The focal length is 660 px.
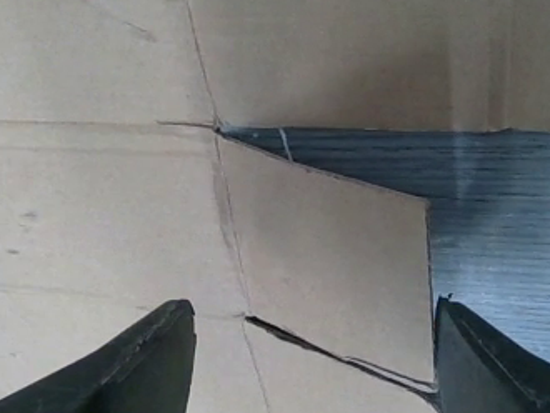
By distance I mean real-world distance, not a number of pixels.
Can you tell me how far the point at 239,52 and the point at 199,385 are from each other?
130mm

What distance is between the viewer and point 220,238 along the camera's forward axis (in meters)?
0.178

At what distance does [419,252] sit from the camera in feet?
0.520

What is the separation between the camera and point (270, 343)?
0.199 m

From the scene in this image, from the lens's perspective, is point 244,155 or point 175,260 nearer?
point 244,155

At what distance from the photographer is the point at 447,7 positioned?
0.395ft

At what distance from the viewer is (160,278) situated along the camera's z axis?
0.197m

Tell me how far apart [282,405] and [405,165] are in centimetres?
11.0

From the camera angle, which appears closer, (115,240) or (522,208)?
(522,208)

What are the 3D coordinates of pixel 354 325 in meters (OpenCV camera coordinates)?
(0.022, 0.034, 0.182)

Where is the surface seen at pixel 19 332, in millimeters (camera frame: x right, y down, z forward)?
(-93, 46, 243)

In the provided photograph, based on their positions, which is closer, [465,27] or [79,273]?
[465,27]

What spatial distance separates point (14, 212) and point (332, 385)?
11.0 centimetres

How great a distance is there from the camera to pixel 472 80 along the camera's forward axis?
0.418 ft

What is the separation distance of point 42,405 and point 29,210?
0.389 ft

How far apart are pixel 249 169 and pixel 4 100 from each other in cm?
6.6

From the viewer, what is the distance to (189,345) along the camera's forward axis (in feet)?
0.479

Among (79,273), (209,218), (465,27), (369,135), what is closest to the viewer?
(465,27)

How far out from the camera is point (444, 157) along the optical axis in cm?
14.0

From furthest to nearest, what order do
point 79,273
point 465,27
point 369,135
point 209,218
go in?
point 79,273 > point 209,218 > point 369,135 > point 465,27

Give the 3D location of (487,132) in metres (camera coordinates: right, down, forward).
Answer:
(0.044, -0.015, 0.133)

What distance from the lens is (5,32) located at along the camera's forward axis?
15.7 centimetres

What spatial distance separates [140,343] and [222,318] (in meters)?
0.087
